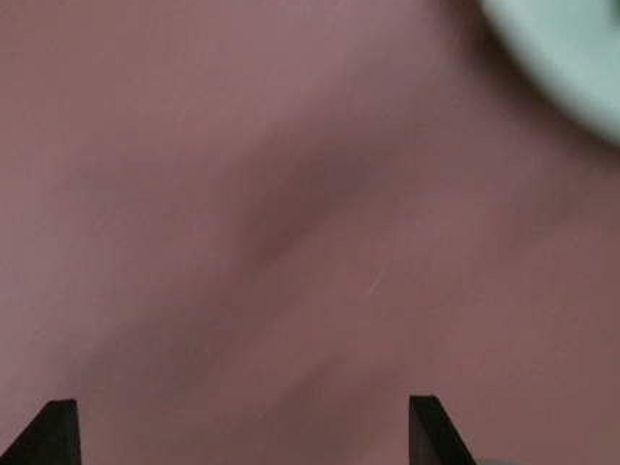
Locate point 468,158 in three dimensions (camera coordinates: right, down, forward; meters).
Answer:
(0.060, -0.028, 0.214)

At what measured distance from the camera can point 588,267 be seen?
0.227 meters

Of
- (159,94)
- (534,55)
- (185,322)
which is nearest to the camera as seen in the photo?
(534,55)

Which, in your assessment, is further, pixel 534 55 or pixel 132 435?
pixel 132 435

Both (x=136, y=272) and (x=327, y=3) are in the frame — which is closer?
(x=327, y=3)

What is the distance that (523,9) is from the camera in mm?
180

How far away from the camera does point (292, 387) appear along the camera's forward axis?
0.772ft

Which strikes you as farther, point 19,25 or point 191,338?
point 191,338

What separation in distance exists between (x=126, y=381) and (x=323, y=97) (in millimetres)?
141

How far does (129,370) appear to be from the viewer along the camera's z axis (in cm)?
23.1

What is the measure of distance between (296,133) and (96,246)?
0.090m

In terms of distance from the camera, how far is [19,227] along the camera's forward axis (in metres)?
0.214

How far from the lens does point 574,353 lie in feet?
0.774

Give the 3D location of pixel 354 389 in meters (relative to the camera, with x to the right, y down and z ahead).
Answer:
(0.018, 0.065, 0.236)

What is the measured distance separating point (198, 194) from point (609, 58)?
15.4cm

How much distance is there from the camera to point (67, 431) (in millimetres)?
140

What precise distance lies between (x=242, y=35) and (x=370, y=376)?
5.69 inches

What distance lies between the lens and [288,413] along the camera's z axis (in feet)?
0.782

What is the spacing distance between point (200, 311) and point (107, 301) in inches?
1.48

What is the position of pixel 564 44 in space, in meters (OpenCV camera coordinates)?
(0.085, -0.063, 0.188)

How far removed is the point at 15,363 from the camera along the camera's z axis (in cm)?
22.8

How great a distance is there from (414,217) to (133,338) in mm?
123

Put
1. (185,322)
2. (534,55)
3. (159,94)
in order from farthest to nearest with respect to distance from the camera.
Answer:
(185,322) → (159,94) → (534,55)
